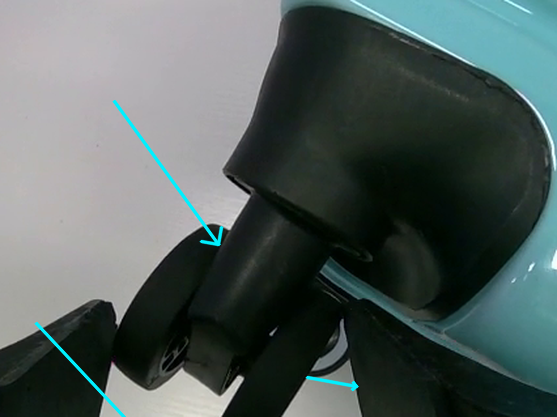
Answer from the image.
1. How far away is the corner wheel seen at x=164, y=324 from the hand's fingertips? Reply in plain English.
0.9 inches in a straight line.
